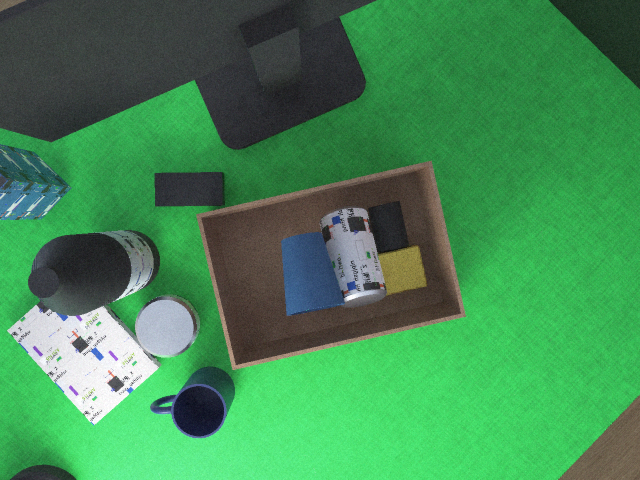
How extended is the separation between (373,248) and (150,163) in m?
0.339

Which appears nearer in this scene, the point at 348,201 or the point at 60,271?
the point at 60,271

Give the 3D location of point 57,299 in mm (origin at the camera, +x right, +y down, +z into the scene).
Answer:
(-267, 60, 697)

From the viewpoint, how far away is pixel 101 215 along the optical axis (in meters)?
0.970

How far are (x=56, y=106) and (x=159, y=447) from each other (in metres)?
0.520

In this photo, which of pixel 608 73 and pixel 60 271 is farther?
pixel 608 73

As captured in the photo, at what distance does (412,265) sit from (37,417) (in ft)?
1.884

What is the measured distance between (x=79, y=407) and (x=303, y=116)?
1.684ft

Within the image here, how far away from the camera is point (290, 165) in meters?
0.971

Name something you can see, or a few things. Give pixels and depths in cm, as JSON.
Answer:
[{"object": "mug", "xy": [200, 403], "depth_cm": 97.7}, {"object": "cup", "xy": [309, 275], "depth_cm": 83.2}]

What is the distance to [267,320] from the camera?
3.199 feet

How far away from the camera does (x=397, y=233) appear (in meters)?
0.929

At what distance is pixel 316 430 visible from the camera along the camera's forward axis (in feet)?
3.231

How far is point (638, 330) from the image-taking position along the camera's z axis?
985 millimetres

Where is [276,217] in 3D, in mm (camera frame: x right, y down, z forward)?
(-61, -32, 970)

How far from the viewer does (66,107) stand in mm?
715

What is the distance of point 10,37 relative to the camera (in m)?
0.496

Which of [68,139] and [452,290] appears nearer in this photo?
[452,290]
